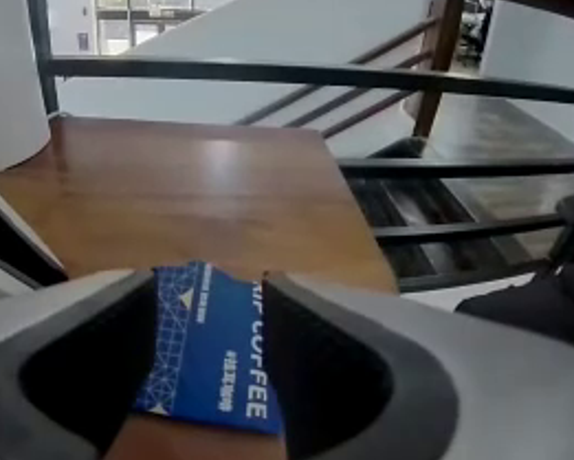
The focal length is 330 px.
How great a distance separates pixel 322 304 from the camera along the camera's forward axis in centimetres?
8.6

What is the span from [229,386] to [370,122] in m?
2.233

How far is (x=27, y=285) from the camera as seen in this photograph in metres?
0.141

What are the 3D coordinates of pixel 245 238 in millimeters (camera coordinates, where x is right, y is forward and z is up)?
(-33, 273, -8)

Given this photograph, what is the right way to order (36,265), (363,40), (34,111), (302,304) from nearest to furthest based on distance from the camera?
(302,304) < (36,265) < (34,111) < (363,40)

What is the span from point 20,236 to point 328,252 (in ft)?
0.717

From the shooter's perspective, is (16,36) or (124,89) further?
(124,89)

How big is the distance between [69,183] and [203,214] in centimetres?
13.8

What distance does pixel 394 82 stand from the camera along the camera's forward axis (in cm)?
51.3

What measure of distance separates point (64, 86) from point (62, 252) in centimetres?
222.6

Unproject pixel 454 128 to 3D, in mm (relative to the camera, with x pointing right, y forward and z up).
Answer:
(1405, 2616, 741)

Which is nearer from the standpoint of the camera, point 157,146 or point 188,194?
point 188,194

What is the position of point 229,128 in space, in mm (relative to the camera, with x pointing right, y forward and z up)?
(-72, 414, 129)

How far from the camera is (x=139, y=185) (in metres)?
0.296

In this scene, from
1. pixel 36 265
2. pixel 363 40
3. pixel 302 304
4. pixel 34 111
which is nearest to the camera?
pixel 302 304

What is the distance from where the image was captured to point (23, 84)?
0.799 feet

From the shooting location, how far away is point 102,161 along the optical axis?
1.020 ft

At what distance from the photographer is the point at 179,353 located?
17.1 centimetres

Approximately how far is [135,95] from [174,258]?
81.74 inches

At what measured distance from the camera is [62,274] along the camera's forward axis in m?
0.177

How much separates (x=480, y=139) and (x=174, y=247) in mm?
2902

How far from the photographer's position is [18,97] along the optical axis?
9.61 inches

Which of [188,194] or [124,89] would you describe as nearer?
[188,194]
